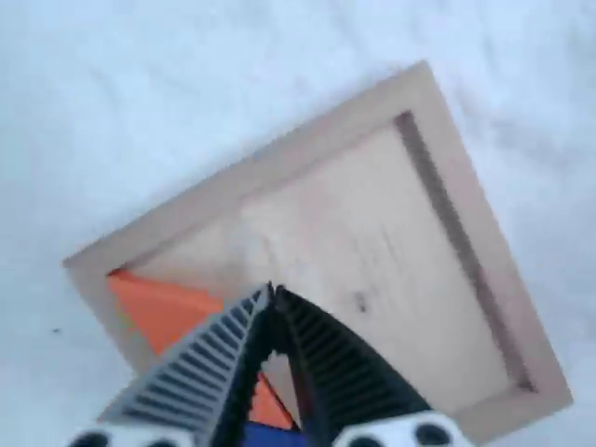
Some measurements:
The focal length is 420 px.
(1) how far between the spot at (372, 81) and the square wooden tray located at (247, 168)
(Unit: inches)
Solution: 1.8
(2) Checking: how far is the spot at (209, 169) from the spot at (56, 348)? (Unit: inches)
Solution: 3.2
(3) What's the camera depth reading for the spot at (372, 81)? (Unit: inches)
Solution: 4.9
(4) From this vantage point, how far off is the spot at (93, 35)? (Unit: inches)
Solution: 4.8
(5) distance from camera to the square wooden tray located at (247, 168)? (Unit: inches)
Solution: 4.9
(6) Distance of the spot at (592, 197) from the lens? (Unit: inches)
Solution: 5.2
